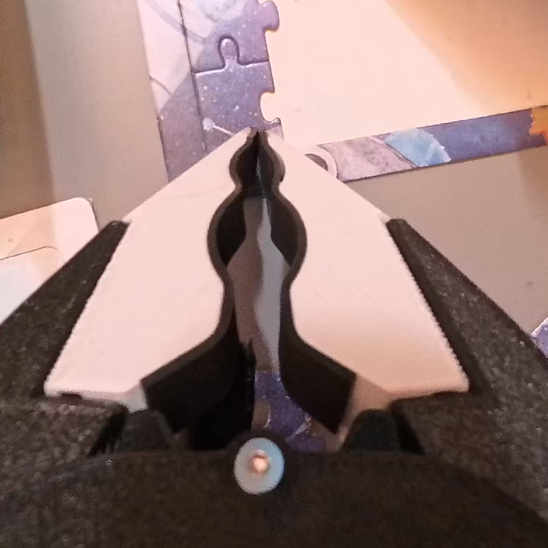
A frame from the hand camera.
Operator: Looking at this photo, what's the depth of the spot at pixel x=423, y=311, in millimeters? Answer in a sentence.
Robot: It's roughly 79 mm from the lens.
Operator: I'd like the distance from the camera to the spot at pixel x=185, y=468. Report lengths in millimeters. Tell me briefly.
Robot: About 57 mm from the camera.
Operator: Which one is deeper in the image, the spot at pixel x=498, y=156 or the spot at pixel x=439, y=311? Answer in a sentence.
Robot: The spot at pixel x=498, y=156 is deeper.
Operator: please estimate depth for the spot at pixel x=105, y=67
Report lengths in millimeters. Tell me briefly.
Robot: About 142 mm from the camera.
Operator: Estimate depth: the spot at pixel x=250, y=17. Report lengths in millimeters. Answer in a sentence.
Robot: The spot at pixel x=250, y=17 sits about 141 mm away.
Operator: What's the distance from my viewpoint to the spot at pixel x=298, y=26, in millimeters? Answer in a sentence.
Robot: It's 143 mm away.
